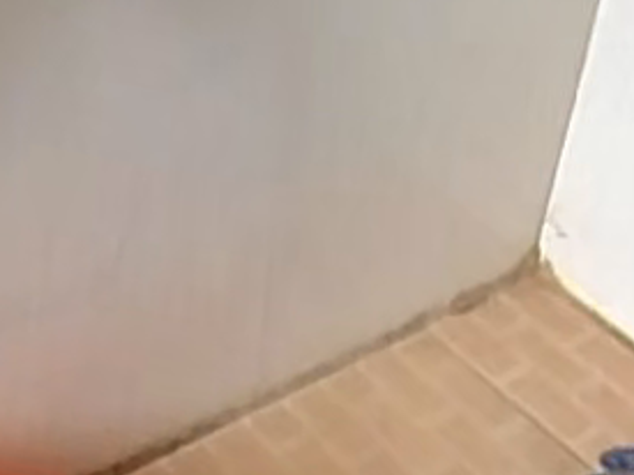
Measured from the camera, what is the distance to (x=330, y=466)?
106.6cm

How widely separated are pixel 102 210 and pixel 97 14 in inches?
6.32

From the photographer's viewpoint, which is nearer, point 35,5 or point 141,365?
point 35,5

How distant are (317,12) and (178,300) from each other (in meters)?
0.22

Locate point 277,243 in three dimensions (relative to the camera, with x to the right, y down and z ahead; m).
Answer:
(-0.030, 0.004, 1.078)

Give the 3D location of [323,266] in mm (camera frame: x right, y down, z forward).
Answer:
(5, 22, 1135)

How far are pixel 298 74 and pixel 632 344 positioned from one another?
426 millimetres

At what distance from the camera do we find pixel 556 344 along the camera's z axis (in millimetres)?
1220

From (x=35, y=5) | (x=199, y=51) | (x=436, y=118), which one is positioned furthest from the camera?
(x=436, y=118)

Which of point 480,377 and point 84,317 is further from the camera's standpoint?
point 480,377

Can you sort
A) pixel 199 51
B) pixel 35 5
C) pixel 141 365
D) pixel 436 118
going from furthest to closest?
1. pixel 436 118
2. pixel 141 365
3. pixel 199 51
4. pixel 35 5

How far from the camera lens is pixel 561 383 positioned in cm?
118.4

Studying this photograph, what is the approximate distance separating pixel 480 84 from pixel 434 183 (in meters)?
0.09

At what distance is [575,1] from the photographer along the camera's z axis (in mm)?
1133

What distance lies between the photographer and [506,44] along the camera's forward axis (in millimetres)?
1124

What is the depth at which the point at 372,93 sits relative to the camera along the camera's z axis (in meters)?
1.06

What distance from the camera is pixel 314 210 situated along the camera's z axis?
109.3 centimetres

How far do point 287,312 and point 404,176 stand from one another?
0.14 meters

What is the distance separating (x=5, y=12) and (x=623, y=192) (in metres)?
0.64

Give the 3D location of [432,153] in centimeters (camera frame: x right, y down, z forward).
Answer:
(9.1, -6.8, 115.4)

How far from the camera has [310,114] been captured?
3.365 feet

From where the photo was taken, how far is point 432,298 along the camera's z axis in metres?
1.24
